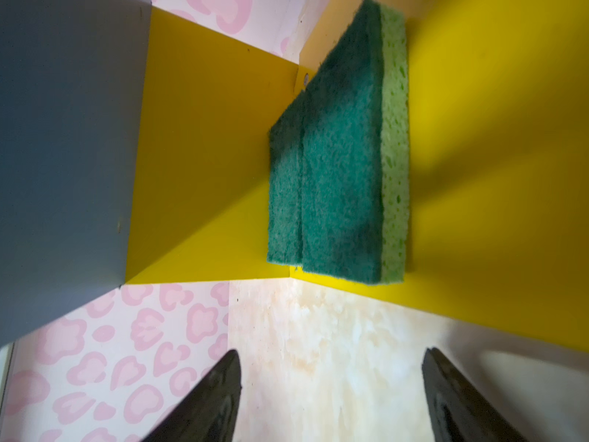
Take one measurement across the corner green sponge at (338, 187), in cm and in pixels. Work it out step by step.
Real size: about 11.4 cm
Edges: (337, 277), (341, 37)
Apparent size = sqrt((341 - 337)^2 + (277 - 37)^2) = 240 px
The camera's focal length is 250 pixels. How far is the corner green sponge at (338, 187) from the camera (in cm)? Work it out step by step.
Depth = focal length * real size / apparent size = 250 * 11.4 / 240 = 11.9 cm
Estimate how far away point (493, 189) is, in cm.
7.9
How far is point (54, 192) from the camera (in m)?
0.077
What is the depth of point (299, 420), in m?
0.220
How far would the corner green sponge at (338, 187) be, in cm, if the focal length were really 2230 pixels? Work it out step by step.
Depth = focal length * real size / apparent size = 2230 * 11.4 / 240 = 105.9 cm
